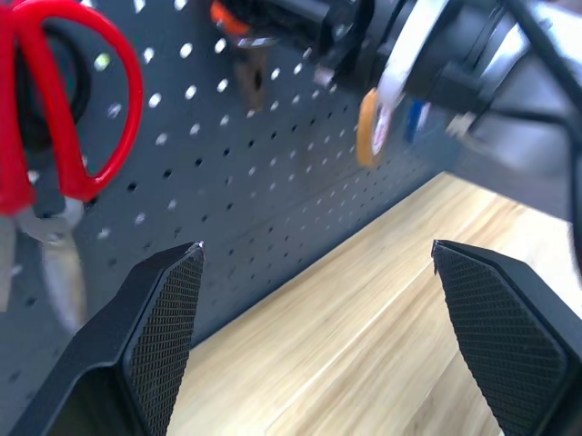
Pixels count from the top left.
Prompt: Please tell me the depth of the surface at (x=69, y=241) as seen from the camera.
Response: Estimated at 19.6 cm.

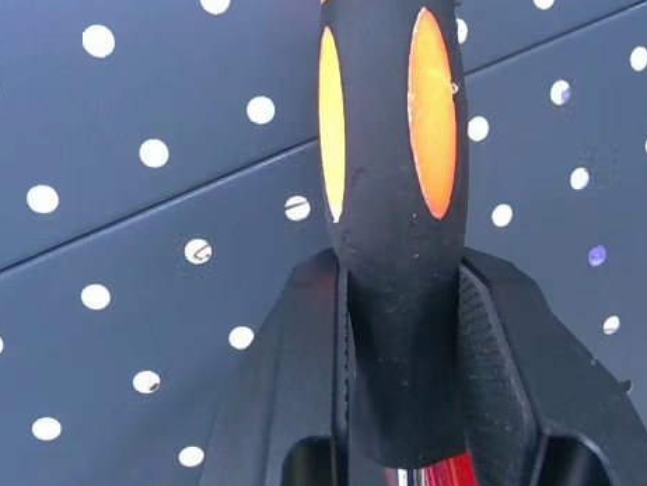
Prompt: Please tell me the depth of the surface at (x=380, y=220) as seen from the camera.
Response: Estimated at 8.0 cm.

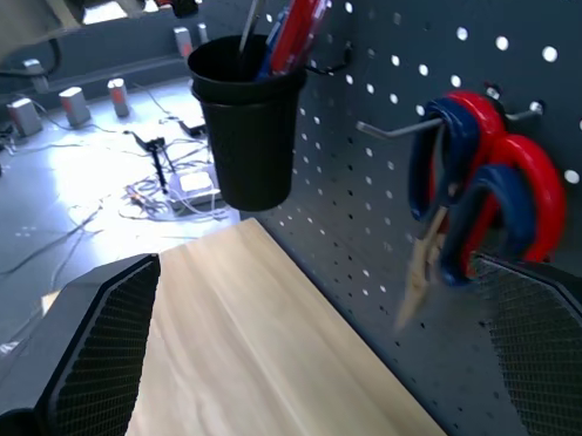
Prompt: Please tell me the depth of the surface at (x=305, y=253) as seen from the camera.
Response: Estimated at 52.5 cm.

